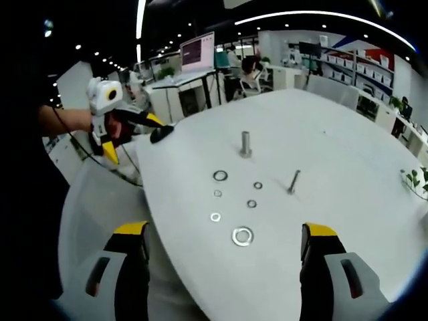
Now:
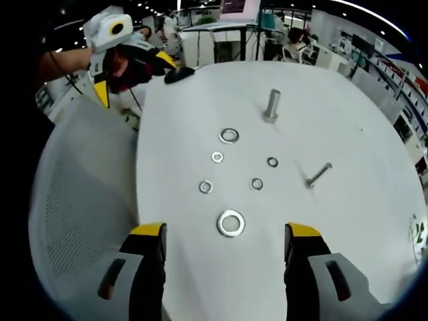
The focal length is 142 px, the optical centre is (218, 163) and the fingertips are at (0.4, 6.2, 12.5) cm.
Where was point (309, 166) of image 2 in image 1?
[285, 178]
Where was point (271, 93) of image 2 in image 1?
[242, 134]
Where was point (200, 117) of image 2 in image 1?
[193, 167]
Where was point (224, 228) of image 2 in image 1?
[239, 241]
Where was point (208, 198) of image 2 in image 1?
[220, 224]
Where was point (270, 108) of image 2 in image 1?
[244, 146]
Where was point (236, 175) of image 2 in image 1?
[234, 202]
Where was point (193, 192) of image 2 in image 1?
[206, 223]
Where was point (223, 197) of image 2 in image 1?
[230, 220]
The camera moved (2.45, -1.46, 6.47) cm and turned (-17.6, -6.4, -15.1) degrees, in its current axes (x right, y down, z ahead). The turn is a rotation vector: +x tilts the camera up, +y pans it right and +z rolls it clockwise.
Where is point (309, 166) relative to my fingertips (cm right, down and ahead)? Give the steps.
Match in image 1: (285, 178)
Lens distortion: too large to triangulate
Estimated depth: about 20.2 cm
Right of the camera: about 15.0 cm
Down from the camera: about 0.4 cm
Offset = (right, down, depth) - fingertips = (15.0, 0.4, 20.2) - (0.4, 6.2, 12.5) = (14.6, -5.8, 7.7) cm
Is that point where the fingertips would close? no
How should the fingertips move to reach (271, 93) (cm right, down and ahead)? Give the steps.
Match in image 1: (242, 134)
Lens distortion: too large to triangulate
Estimated depth: about 21.4 cm
Right of the camera: about 9.3 cm
Down from the camera: about -12.3 cm
Offset = (right, down, depth) - fingertips = (9.3, -12.3, 21.4) - (0.4, 6.2, 12.5) = (8.9, -18.5, 8.9) cm
Is that point where the fingertips would close? no
